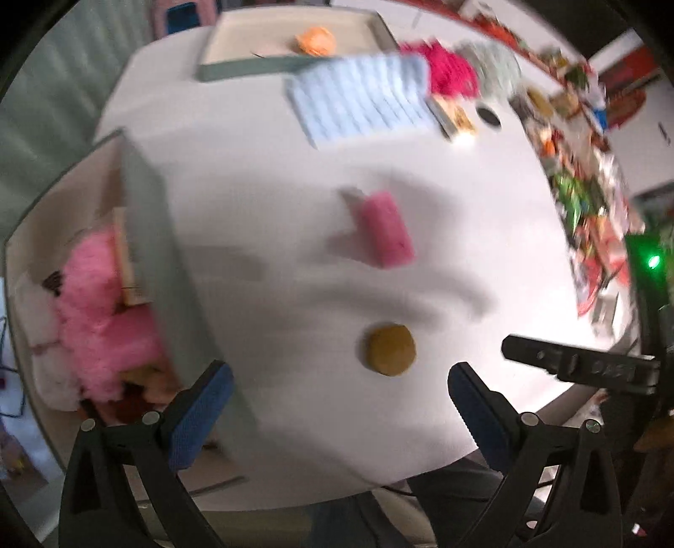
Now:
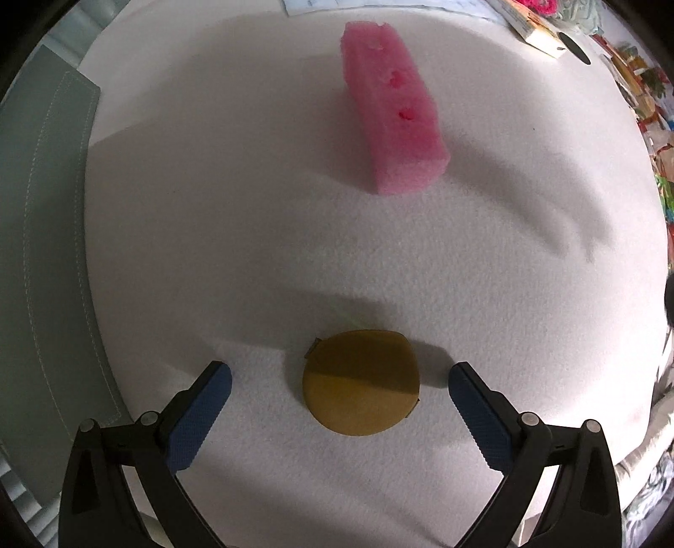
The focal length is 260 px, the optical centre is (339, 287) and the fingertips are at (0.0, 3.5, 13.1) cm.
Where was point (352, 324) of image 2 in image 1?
[382, 322]
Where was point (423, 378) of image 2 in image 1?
[417, 345]
